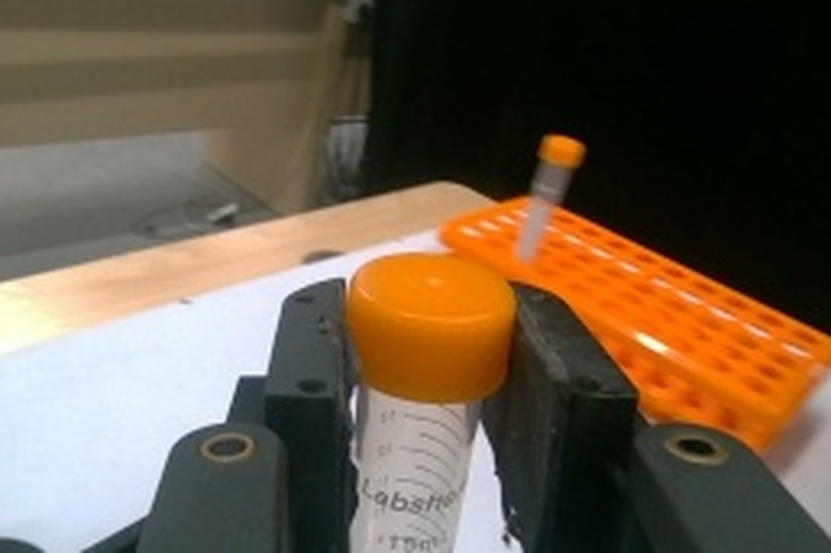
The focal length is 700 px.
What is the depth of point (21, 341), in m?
0.419
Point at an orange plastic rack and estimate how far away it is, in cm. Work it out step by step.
Pixel: (725, 363)
Edge pixels: (440, 233), (801, 407)
Apparent size = sqrt((801 - 440)^2 + (407 - 233)^2) = 401 px
Physical size ≈ 23.9 cm
Distance from the camera = focal length * physical size / apparent size = 700 * 23.9 / 401 = 41.7 cm
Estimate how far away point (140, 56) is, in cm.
156.2
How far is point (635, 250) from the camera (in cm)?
50.8
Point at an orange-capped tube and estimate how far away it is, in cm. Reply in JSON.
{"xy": [428, 302], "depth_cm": 8.9}
